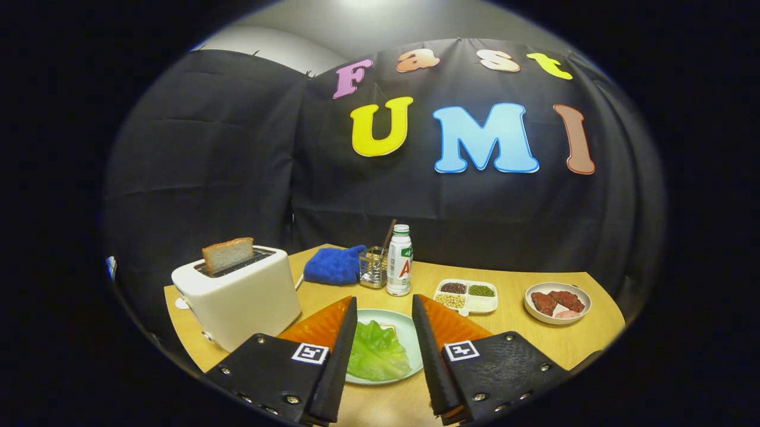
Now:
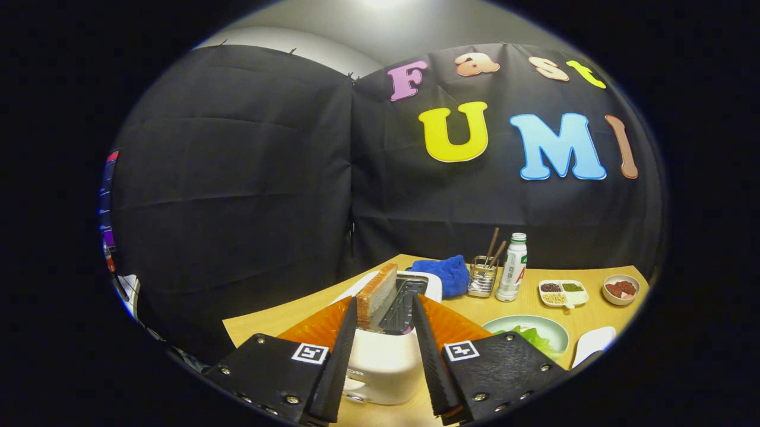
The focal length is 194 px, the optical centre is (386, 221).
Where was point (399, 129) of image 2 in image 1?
[333, 125]
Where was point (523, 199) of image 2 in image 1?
[437, 193]
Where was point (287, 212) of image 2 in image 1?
[229, 202]
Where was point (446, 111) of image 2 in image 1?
[375, 107]
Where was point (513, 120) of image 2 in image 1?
[436, 113]
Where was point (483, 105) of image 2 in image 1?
[409, 100]
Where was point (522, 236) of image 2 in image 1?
[404, 227]
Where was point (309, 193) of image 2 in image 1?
[250, 185]
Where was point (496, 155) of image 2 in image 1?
[417, 148]
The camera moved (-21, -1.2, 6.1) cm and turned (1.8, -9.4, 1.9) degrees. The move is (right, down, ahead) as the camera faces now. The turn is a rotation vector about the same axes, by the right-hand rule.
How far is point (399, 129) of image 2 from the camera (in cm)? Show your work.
In image 1: (333, 125)
Lens distortion: too large to triangulate
Depth by eye: about 87.7 cm
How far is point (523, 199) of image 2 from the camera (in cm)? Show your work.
In image 1: (437, 193)
Lens distortion: too large to triangulate
Depth by eye: about 56.8 cm
